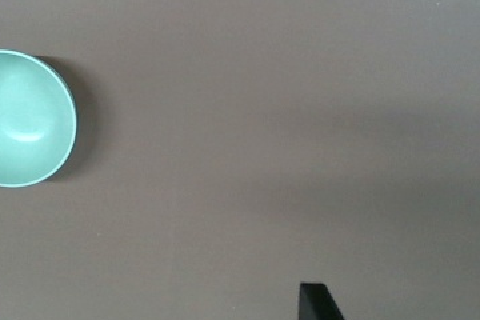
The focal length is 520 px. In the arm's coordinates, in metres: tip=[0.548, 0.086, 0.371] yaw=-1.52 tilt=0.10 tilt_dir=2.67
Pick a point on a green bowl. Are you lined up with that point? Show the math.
Green bowl: at (7, 119)
Going straight down, the gripper lands at: (190, 90)
Gap right in the picture ≈ -0.192 m
Gap up in the picture ≈ -0.029 m
Picture right, in the arm's axes = (cos(yaw), sin(yaw)) = (cos(-1.52), sin(-1.52)) = (0.051, -0.999)
Picture up, in the arm's axes = (-sin(yaw), cos(yaw)) = (0.999, 0.051)
Move = gap right · picture right + gap up · picture up = -0.192 · (0.051, -0.999) + (-0.029) · (0.999, 0.051) = (-0.039, 0.190) m
New position = tip + move = (0.548, 0.086) + (-0.039, 0.190) = (0.509, 0.276) m
Distance to move = √((-0.039)² + 0.190²) = 0.194 m
Lined up (within 0.02 m)? 0.194 ≥ 0.02, so no
